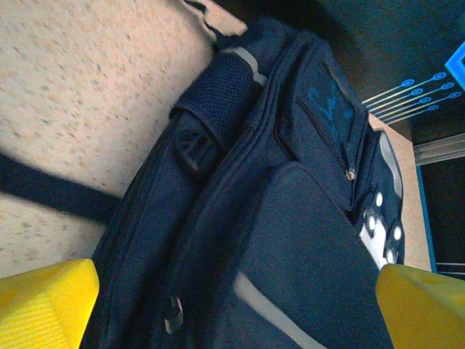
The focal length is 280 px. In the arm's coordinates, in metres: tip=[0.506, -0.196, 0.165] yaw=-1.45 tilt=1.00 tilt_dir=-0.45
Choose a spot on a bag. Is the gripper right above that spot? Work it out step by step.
Bag: pixel (231, 201)
Going straight down, the gripper lands at: (103, 269)
Offset right in the image: about 0.056 m
Offset up in the image: about 0.046 m
Image right, in the arm's axes = (cos(yaw), sin(yaw)) = (cos(-1.45), sin(-1.45)) = (0.121, -0.993)
Image up, in the arm's axes = (-sin(yaw), cos(yaw)) = (0.993, 0.121)
Move = offset right * image right + offset up * image up = 0.056 * (0.121, -0.993) + 0.046 * (0.993, 0.121) = (0.052, -0.050) m
Goal = tip + move = (0.506, -0.196) + (0.052, -0.050) = (0.558, -0.246) m
Length of the move = sqrt(0.052^2 + (-0.050)^2) = 0.072 m
Lined up (within 0.02 m)? 0.072 >= 0.02, so no
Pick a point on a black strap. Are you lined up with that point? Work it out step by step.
Black strap: pixel (22, 181)
Going straight down, the gripper lands at: (103, 269)
Offset right in the image: about -0.060 m
Offset up in the image: about 0.055 m
Image right, in the arm's axes = (cos(yaw), sin(yaw)) = (cos(-1.45), sin(-1.45)) = (0.121, -0.993)
Image up, in the arm's axes = (-sin(yaw), cos(yaw)) = (0.993, 0.121)
Move = offset right * image right + offset up * image up = -0.060 * (0.121, -0.993) + 0.055 * (0.993, 0.121) = (0.047, 0.066) m
Goal = tip + move = (0.506, -0.196) + (0.047, 0.066) = (0.553, -0.130) m
Length of the move = sqrt(0.047^2 + 0.066^2) = 0.081 m
Lined up (within 0.02 m)? 0.081 >= 0.02, so no
